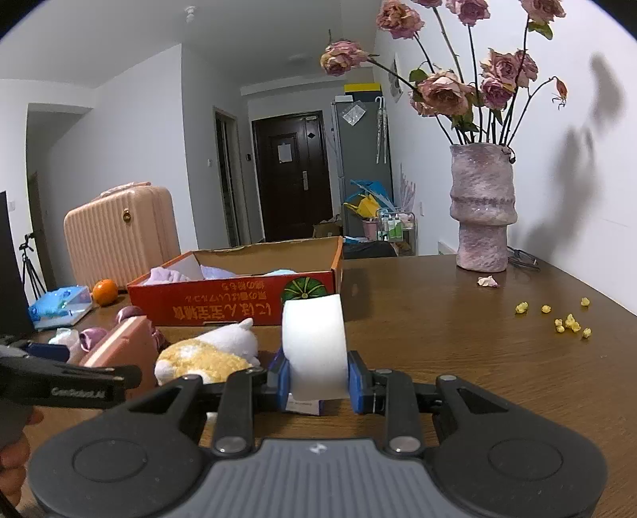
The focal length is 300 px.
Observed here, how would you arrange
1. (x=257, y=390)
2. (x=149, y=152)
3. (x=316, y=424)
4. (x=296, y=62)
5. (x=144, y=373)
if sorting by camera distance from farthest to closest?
(x=296, y=62) → (x=149, y=152) → (x=144, y=373) → (x=316, y=424) → (x=257, y=390)

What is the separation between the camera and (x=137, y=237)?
552 mm

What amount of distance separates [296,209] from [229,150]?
151.7cm

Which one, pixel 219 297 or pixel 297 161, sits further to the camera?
pixel 297 161

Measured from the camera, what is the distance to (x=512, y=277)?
45.8cm

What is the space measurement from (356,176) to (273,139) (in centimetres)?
230.6

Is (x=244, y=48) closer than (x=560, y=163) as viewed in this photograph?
No

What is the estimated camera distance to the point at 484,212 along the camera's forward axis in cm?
45.1

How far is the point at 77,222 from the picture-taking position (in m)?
0.543

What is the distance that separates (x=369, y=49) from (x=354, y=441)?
3.825 metres

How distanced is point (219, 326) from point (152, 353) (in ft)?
0.428

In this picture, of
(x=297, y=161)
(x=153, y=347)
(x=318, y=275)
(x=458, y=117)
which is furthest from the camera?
(x=297, y=161)

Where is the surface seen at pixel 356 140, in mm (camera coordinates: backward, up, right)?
(-2756, 1503, 384)

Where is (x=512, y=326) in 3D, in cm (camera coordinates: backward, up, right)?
(-31.0, -4.8, 24.1)

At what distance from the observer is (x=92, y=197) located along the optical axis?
104.78 inches

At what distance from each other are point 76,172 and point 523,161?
4235mm

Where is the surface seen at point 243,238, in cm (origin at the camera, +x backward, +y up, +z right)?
(-401.5, 69.0, -105.3)

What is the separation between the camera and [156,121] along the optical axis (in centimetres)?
234.9

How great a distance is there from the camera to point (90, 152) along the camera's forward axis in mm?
2475

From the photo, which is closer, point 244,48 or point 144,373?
point 144,373

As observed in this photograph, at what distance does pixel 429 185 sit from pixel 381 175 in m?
1.426

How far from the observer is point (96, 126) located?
2365mm

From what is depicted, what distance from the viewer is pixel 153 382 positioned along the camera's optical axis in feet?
0.875
